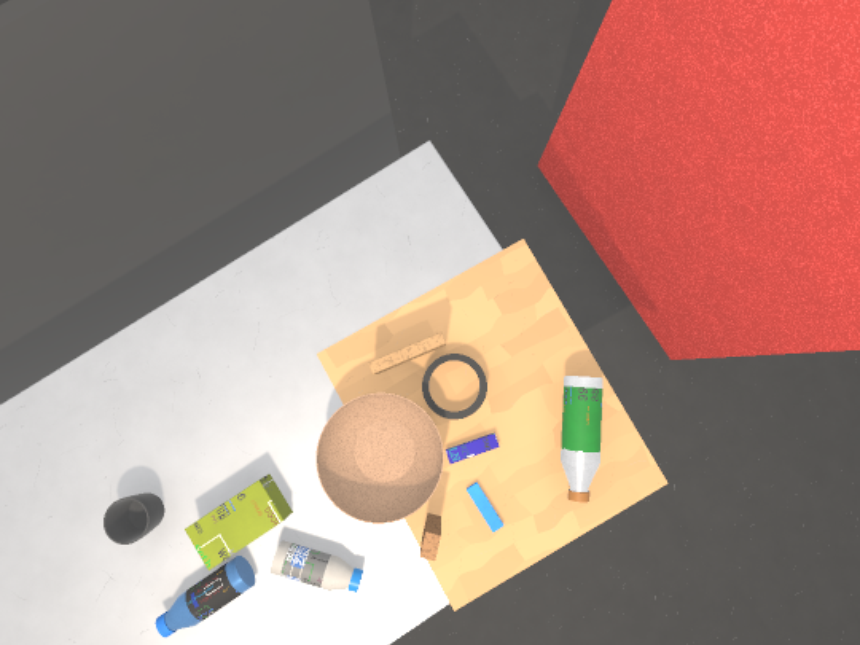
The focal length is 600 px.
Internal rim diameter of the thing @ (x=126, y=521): 5.7 cm
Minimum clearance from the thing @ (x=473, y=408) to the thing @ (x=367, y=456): 1.9 cm
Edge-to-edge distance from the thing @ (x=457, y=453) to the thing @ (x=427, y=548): 7.6 cm
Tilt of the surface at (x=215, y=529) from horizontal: 0 degrees
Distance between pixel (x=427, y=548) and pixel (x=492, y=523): 13.4 cm
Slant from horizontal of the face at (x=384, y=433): 0 degrees
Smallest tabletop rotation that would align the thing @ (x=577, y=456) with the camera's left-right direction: 86 degrees
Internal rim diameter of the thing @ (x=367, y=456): 17.0 cm
